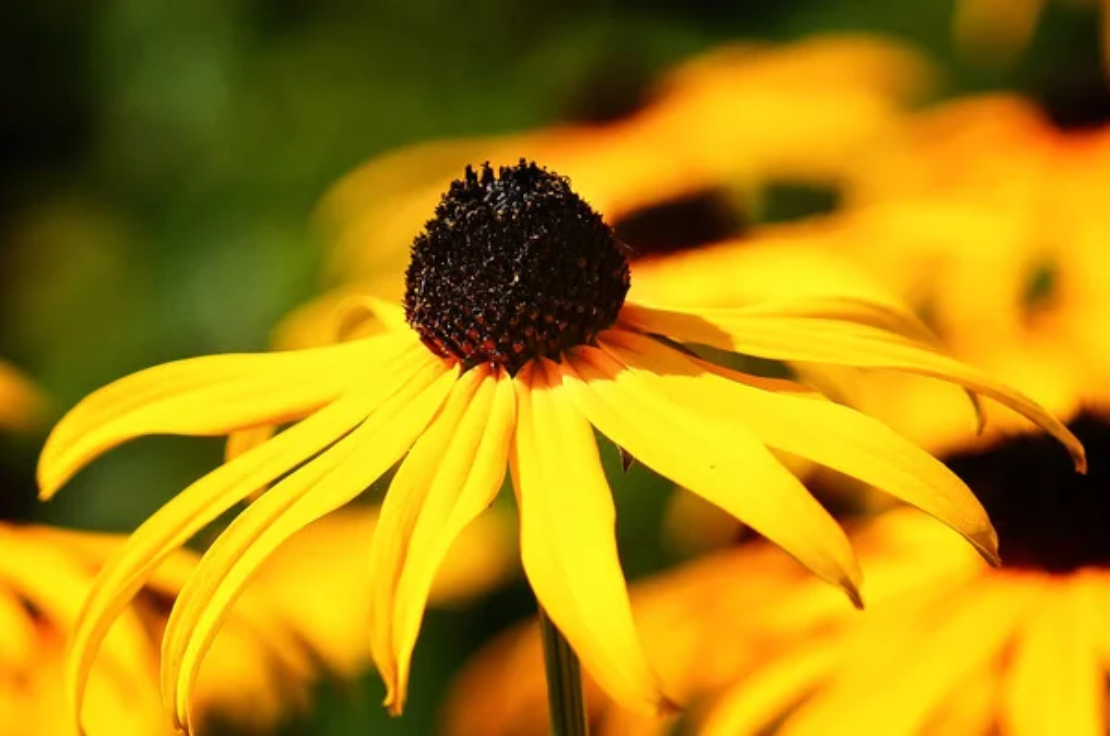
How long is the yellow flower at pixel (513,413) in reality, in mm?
About 66 millimeters.
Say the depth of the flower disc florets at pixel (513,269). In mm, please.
About 160 millimeters.
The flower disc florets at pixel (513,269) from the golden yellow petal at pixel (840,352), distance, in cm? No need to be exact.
About 2 centimeters.
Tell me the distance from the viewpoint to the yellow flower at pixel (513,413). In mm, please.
About 152 millimeters.
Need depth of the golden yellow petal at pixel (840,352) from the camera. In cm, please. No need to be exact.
About 16 centimeters.
